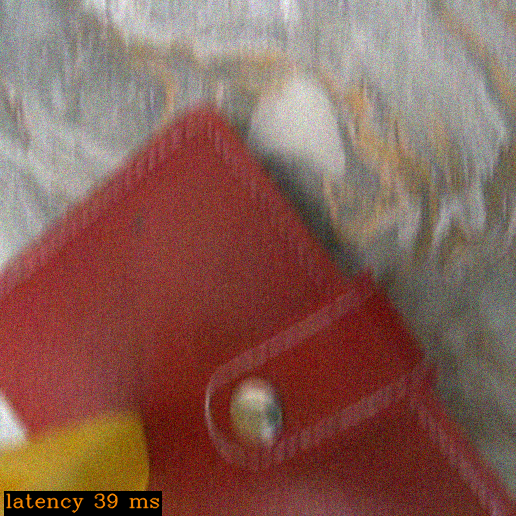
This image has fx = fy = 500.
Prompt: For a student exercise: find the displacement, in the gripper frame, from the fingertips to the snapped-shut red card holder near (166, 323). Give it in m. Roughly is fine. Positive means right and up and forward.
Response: -0.03, +0.02, +0.01

